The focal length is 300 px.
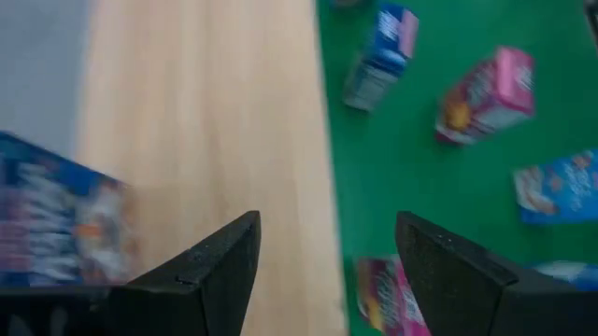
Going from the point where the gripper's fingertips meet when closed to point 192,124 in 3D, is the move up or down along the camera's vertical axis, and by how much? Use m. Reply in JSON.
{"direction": "up", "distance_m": 0.056}

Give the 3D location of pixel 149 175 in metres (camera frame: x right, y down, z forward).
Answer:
(-0.114, 0.003, 0.226)

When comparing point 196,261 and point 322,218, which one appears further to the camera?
point 322,218

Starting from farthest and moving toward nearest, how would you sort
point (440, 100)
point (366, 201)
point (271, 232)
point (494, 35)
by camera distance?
point (494, 35) > point (440, 100) > point (366, 201) > point (271, 232)

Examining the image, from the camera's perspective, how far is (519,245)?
400 mm

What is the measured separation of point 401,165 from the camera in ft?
1.34

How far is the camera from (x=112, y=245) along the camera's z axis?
0.610 feet

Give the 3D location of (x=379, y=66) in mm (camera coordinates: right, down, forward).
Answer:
(83, -111, 322)

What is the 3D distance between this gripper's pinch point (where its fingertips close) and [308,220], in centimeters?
12.1

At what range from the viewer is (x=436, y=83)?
17.60 inches

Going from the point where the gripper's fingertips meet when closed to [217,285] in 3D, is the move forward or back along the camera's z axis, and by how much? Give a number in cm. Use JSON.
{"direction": "back", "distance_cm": 4.4}

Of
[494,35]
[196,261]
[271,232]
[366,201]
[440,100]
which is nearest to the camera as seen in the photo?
[196,261]

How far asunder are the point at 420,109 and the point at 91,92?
0.39 m

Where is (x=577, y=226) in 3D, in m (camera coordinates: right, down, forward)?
(0.383, 0.077, 0.415)

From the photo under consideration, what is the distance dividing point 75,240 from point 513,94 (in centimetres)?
38.6

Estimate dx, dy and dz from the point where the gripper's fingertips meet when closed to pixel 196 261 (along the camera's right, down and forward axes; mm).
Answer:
(-34, 1, -42)

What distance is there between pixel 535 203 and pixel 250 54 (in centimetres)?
39.9

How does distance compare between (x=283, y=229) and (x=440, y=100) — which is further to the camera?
(x=440, y=100)

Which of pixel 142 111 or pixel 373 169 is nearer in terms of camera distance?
pixel 142 111

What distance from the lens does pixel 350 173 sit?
1.307 ft

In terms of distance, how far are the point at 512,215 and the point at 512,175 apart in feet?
0.19

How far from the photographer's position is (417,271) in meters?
0.09

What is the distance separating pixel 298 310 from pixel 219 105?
0.17 m

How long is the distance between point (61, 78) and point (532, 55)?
69.7cm

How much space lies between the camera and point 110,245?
0.602 ft

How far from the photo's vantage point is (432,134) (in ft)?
1.40

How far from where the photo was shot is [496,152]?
0.43 m
